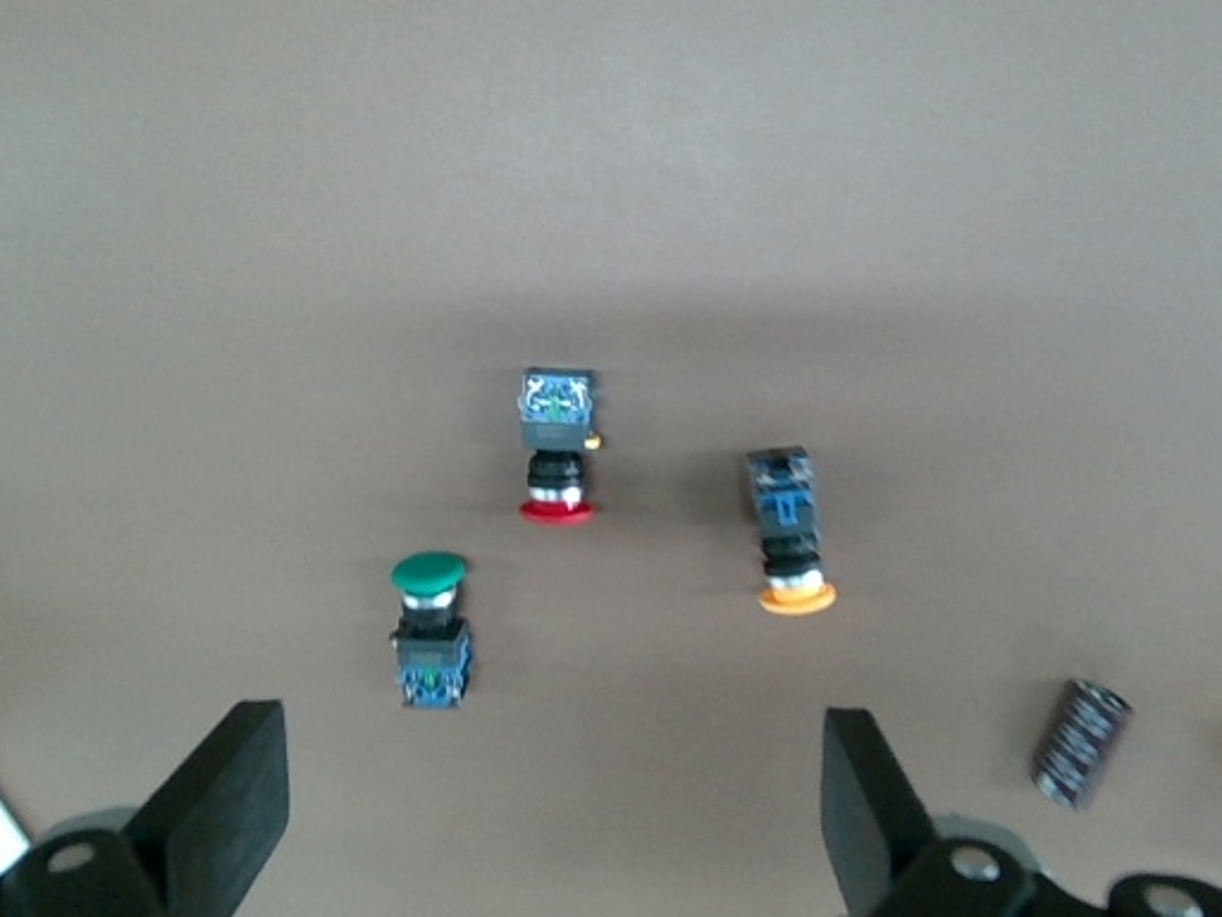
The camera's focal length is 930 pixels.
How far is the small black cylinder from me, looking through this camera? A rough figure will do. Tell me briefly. 49 cm.
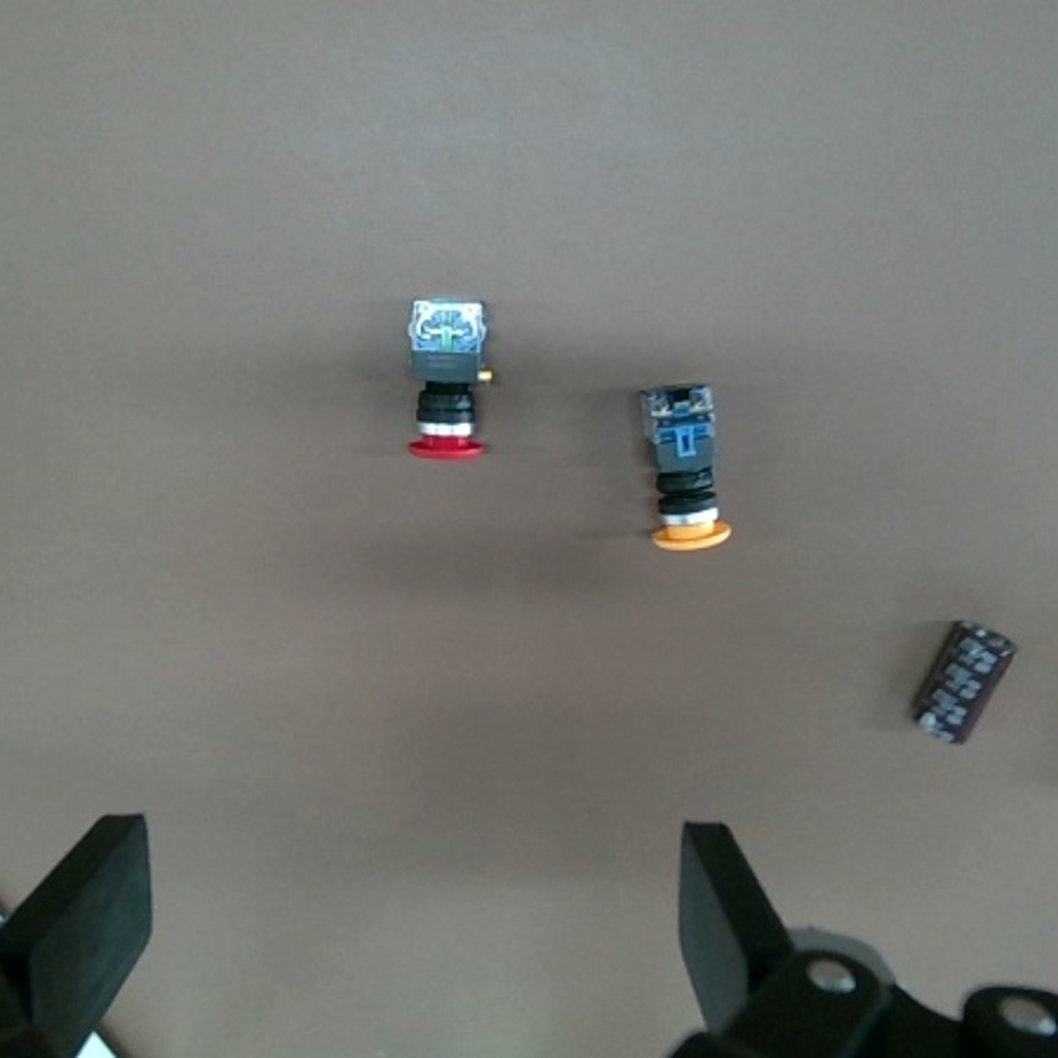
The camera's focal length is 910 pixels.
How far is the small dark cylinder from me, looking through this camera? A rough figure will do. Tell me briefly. 49 cm.
